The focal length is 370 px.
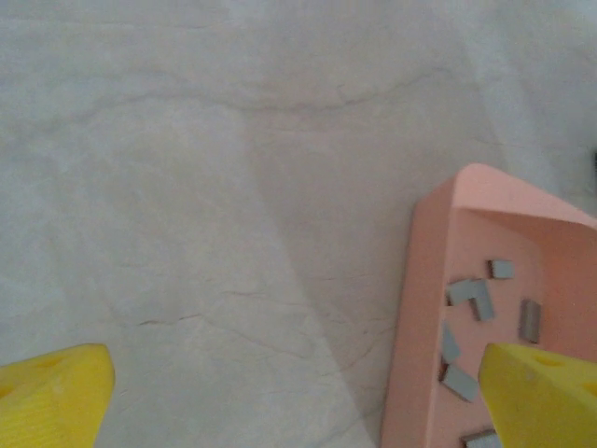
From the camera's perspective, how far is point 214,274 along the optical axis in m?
0.184

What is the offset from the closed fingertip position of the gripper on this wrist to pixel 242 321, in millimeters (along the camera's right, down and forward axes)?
(-26, 13, 91)

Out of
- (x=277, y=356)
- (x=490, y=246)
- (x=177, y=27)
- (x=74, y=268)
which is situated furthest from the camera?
(x=490, y=246)

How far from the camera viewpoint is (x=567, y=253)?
25.3cm

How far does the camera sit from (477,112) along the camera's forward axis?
284 millimetres

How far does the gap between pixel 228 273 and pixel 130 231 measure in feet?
0.169

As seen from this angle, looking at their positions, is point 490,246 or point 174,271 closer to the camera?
point 174,271

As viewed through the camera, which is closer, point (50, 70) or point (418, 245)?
point (50, 70)

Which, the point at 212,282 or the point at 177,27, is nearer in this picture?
the point at 212,282

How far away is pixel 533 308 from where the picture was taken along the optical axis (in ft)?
0.818

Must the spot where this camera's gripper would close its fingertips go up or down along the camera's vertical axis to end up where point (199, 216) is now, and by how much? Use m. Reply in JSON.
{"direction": "up", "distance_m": 0.040}

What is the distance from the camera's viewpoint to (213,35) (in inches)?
8.55

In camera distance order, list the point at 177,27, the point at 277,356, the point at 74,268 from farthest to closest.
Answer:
the point at 177,27, the point at 277,356, the point at 74,268

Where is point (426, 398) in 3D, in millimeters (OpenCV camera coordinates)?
(62, 80, 168)

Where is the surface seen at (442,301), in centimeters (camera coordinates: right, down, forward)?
(7.5, 3.8, 18.2)

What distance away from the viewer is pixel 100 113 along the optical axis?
0.601ft

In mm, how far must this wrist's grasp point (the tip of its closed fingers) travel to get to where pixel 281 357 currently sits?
99

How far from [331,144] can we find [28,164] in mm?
160

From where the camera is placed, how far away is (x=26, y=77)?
0.175m

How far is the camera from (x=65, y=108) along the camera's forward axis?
0.584 ft

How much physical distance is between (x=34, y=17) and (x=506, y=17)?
36.6 cm

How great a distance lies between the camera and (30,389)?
6.7cm

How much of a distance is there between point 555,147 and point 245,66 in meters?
0.269

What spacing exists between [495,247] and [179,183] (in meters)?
0.214

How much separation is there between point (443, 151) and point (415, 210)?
0.057m

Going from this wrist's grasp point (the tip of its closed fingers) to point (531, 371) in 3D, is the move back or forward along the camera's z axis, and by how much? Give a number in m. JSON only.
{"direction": "back", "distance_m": 0.018}

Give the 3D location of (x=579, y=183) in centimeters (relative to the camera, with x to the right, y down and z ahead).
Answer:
(24.4, -3.6, 30.9)
